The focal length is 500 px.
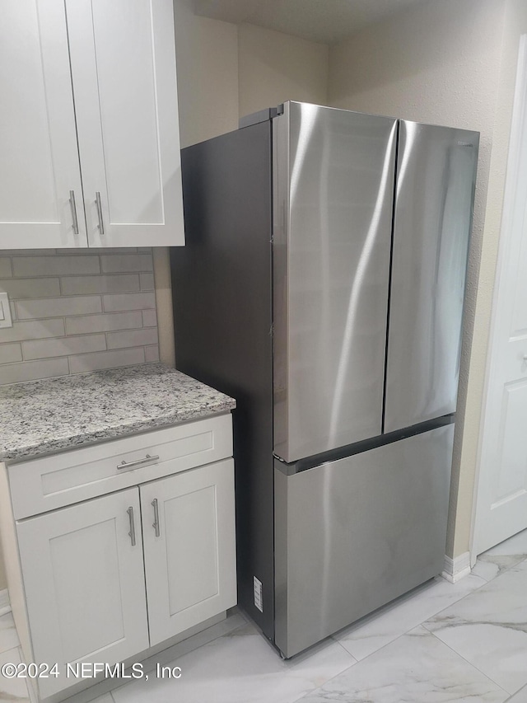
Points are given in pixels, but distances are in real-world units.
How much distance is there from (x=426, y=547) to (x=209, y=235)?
1.46m

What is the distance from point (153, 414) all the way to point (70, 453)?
25 cm

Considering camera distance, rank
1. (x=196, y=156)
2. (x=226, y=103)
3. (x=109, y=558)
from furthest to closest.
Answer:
1. (x=226, y=103)
2. (x=196, y=156)
3. (x=109, y=558)

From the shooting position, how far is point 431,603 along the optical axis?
2004mm

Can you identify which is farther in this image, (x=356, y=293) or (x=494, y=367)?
(x=494, y=367)

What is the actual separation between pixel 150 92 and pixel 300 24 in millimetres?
924

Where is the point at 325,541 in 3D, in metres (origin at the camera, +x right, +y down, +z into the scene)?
(0.21, 0.63, 1.67)

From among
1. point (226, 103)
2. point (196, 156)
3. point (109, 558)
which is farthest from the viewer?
point (226, 103)

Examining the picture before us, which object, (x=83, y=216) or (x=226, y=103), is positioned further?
(x=226, y=103)

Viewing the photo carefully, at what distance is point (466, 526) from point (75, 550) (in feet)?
5.18

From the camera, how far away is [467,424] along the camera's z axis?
2.01 meters

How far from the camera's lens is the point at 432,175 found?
63.6 inches

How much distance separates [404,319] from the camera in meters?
1.67

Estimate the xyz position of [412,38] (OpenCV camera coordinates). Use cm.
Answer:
(58, -121, 194)

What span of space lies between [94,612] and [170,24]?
1.79 metres

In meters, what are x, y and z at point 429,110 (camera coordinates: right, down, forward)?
(0.64, -0.93, 1.93)

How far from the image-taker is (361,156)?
144 centimetres

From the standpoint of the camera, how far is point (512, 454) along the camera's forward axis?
226cm

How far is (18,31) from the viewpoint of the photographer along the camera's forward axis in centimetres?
133

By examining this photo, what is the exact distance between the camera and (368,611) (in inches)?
73.4

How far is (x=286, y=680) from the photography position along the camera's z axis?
166 centimetres

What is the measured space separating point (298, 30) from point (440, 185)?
3.44ft
